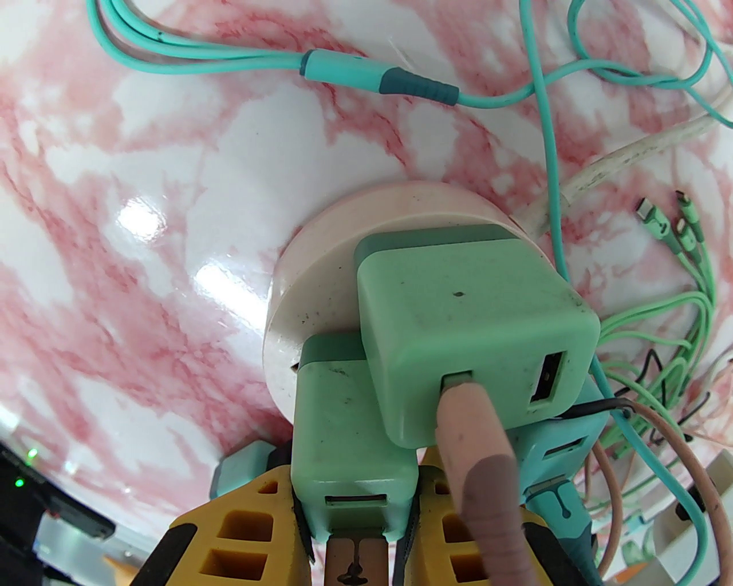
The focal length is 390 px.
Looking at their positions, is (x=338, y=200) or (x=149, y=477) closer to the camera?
(x=338, y=200)

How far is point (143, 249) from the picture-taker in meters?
0.123

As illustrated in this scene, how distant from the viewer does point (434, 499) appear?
72 mm

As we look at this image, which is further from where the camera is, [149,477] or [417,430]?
[149,477]

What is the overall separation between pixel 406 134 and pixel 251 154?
48 millimetres

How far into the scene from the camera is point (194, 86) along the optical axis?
9.7 cm

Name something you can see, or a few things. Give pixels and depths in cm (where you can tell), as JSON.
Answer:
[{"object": "small green plug", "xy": [345, 424], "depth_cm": 7.8}, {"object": "bigger green adapter", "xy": [476, 343], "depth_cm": 6.2}, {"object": "pink cable", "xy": [480, 469]}, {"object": "round socket", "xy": [320, 297], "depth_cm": 10.2}]

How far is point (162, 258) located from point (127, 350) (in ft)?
0.168

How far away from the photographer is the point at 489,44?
0.096m

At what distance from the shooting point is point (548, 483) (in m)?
0.109

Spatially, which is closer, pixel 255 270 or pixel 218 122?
pixel 218 122

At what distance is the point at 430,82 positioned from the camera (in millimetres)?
95

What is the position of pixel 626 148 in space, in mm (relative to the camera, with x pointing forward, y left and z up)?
(114, -106, 57)

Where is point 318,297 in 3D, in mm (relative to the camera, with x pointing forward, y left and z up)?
(102, 10, -1)

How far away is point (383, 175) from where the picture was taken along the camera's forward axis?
0.118 meters

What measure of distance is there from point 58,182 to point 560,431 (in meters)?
0.186

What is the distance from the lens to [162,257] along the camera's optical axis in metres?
0.125

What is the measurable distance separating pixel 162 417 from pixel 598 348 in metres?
0.221
